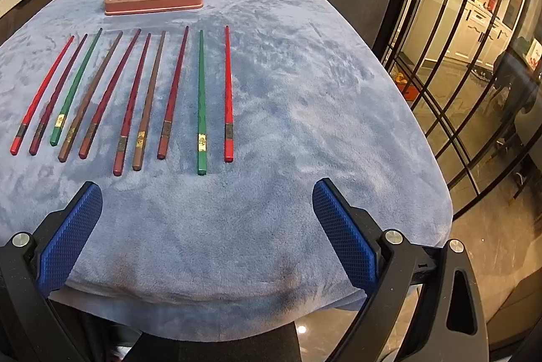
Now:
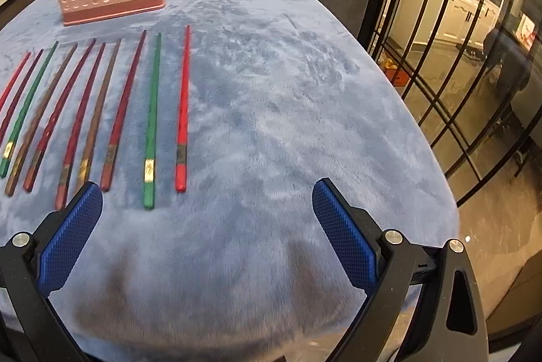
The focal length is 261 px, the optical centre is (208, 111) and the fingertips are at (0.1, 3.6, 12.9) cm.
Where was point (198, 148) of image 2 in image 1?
[242, 128]
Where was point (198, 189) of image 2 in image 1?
[243, 160]
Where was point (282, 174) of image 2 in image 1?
[310, 153]
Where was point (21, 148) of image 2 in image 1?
[75, 120]
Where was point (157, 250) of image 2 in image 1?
[209, 208]
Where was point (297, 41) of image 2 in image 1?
[321, 48]
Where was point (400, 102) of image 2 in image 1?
[407, 108]
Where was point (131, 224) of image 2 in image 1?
[186, 186]
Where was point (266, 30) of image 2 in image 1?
[295, 36]
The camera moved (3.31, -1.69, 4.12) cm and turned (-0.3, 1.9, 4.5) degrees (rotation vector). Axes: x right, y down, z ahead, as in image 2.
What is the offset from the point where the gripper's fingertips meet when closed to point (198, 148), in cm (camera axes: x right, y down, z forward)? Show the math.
Same point in image 1: (242, 128)
Lens distortion: small
Corrected for the turn = (242, 128) rotated by (0.3, -1.9, -4.5) degrees = (234, 124)
Shift in x = 234 − 198 = 36 px
Pixels from centre = 234 − 208 = 26 px
Depth = (focal length × move right − pixels from centre × move ahead) ÷ shift = (261 × 3.31 − 26 × 4.12) ÷ 36 = (863.91 − 107.12) ÷ 36 = 756.79 ÷ 36 = 21.0 cm
Right of the camera = (x − centre x) × depth ÷ focal length = (198 − 208) × 21.0 ÷ 261 = -0.8 cm
Down from the camera = (y − centre y) × depth ÷ focal length = (148 − 111) × 21.0 ÷ 261 = 3.0 cm
From the fingertips = (right, down, depth) − fingertips = (-0.8, 3.0, 21.0) − (0.1, 3.6, 12.9) = (-0.9, -0.6, 8.1) cm
If I closed now, would that point be between the fingertips? no
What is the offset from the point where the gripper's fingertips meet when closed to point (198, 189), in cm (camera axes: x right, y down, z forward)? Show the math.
Same point in image 1: (243, 160)
Lens distortion: small
Corrected for the turn = (243, 160) rotated by (0.3, -1.9, -4.5) degrees = (238, 156)
Shift in x = 238 − 198 = 40 px
Pixels from centre = 238 − 208 = 30 px
Depth = (focal length × move right − pixels from centre × move ahead) ÷ shift = (261 × 3.31 − 30 × 4.12) ÷ 40 = (863.91 − 123.6) ÷ 40 = 740.31 ÷ 40 = 18.5 cm
Right of the camera ≈ -0.7 cm
Down from the camera ≈ 5.7 cm
From the fingertips = (right, down, depth) − fingertips = (-0.7, 5.7, 18.5) − (0.1, 3.6, 12.9) = (-0.8, 2.1, 5.6) cm
If I closed now, would that point be between the fingertips? no
